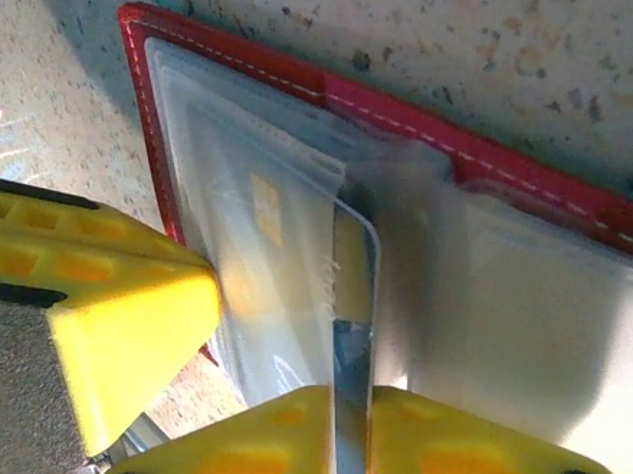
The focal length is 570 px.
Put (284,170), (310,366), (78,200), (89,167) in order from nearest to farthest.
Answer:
(284,170) → (310,366) → (78,200) → (89,167)

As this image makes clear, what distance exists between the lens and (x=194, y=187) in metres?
0.118

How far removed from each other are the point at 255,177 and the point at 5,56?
0.557 feet

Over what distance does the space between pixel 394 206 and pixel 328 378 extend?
4.3 centimetres

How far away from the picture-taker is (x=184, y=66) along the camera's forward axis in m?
0.103

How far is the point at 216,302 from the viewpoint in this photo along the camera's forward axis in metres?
0.130

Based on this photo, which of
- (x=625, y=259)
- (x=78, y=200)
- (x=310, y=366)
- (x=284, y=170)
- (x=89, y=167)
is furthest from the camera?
(x=89, y=167)

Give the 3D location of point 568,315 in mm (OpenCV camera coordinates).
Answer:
(30, 9, 67)

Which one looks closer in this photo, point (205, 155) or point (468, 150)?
point (468, 150)

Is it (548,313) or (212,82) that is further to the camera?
(212,82)

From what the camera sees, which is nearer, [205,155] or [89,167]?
[205,155]

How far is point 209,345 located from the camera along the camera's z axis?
0.161 m

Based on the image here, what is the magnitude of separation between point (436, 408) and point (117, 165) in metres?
0.130

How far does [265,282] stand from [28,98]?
157 millimetres

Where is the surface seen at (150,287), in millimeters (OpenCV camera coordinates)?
(-33, 10, 114)

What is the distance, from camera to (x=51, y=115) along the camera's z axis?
20.2cm

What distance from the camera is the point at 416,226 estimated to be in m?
0.077

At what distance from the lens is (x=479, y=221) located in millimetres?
70

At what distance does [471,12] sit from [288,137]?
1.28 inches

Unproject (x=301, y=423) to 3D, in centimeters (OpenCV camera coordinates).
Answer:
(-0.2, 2.5, 7.8)

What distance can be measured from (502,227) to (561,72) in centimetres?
1.9

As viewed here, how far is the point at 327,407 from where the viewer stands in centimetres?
8.2

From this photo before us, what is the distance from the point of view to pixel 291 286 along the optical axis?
0.104 metres
